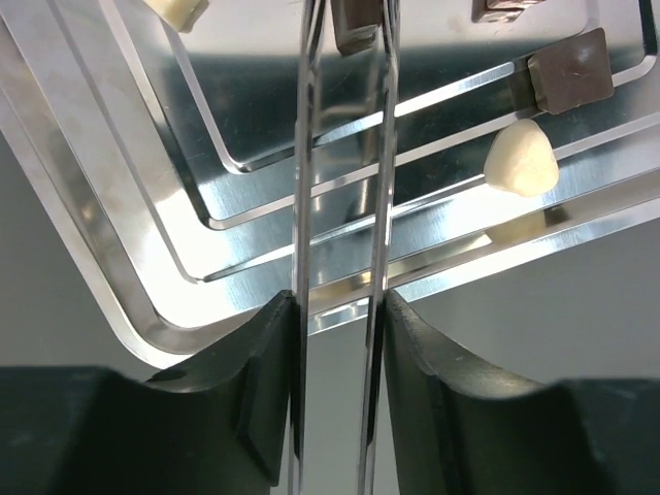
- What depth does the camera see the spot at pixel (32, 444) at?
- About 3.0 cm.
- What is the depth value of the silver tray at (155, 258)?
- 20.3 cm, roughly.
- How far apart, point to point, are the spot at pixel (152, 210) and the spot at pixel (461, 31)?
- Straight line: 16.6 cm.
